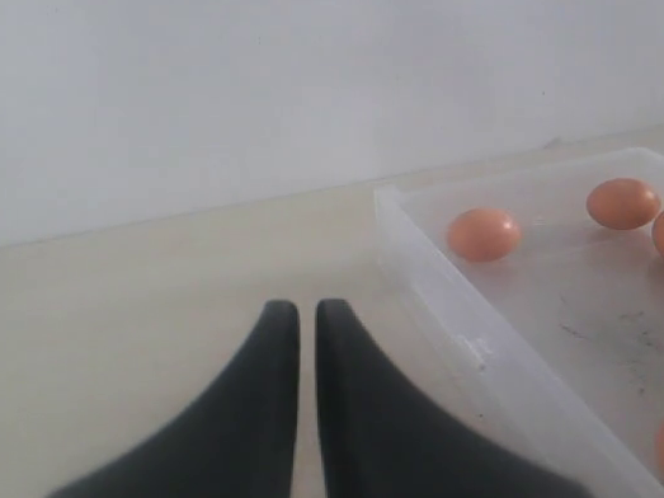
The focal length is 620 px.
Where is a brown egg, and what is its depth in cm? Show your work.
Location: (484, 234)
Endpoints: (447, 235), (521, 235)
Size in the image = 521 - 447 = 74 px
Physical size: about 5.7 cm
Distance from the camera = focal length * physical size / size in the image = 620 * 5.7 / 74 = 47.8 cm
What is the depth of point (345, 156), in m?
0.652
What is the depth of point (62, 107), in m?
0.571
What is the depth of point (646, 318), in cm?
43.5
